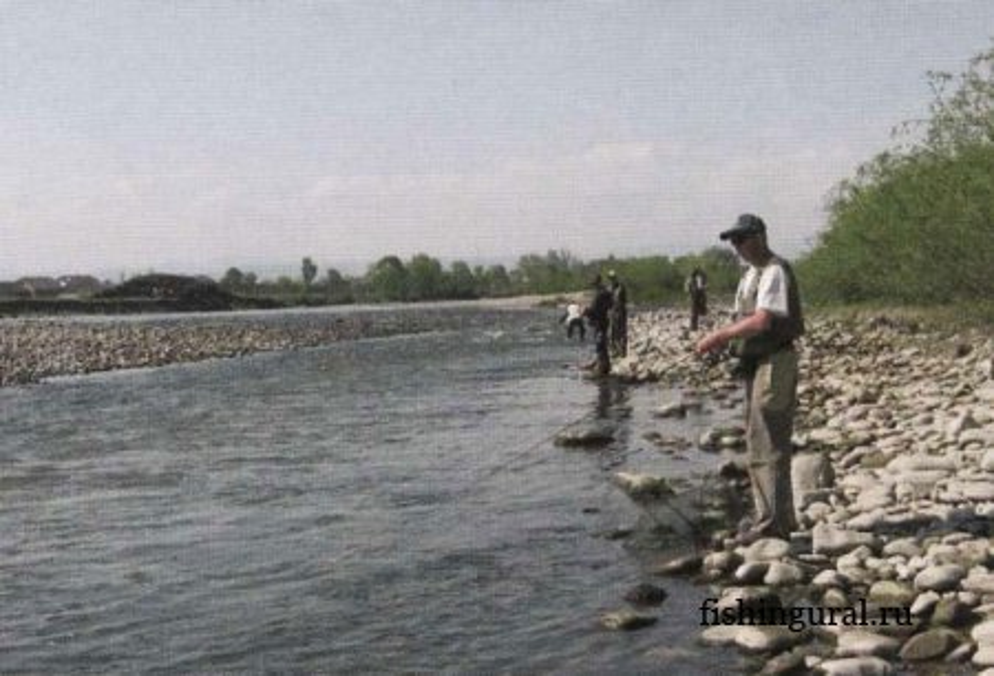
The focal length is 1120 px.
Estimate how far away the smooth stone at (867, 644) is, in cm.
616.4
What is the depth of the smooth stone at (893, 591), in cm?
701.6
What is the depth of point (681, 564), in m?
8.301
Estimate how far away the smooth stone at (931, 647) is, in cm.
611.5
